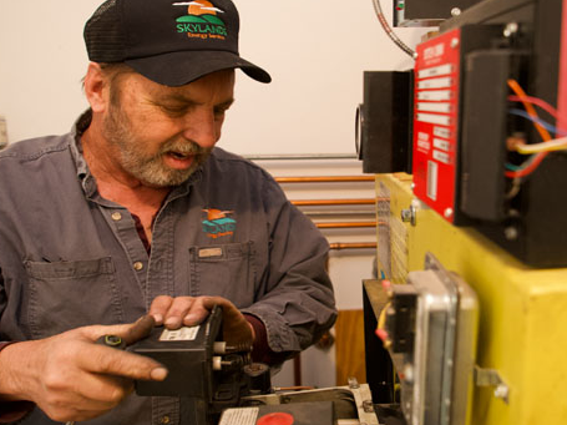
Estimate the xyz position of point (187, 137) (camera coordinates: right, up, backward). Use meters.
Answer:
(-0.19, 0.15, -1.02)

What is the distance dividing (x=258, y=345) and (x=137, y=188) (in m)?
0.44

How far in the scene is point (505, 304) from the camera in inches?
18.4

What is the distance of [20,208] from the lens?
3.36 ft

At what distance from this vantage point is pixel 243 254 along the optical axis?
3.90 feet

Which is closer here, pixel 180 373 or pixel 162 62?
pixel 180 373

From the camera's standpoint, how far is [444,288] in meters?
0.50

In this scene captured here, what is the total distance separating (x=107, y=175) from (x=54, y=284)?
268 mm

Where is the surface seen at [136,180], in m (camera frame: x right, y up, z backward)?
(-0.33, 0.07, -1.13)

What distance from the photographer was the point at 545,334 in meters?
0.43

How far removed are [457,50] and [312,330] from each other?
812 mm

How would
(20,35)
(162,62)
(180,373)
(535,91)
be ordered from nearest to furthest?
(535,91)
(180,373)
(162,62)
(20,35)

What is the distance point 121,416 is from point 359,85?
1.51 meters

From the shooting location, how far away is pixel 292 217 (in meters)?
1.31

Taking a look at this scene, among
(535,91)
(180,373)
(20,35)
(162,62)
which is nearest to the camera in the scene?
(535,91)

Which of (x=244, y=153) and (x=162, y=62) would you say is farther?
(x=244, y=153)

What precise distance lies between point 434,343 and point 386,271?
646mm

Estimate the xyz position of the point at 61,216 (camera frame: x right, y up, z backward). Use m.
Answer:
(-0.46, -0.01, -1.05)

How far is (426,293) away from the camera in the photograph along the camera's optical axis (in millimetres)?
489

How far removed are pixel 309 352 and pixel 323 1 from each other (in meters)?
1.42

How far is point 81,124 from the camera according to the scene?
1180 mm

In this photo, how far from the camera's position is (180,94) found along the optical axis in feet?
3.15
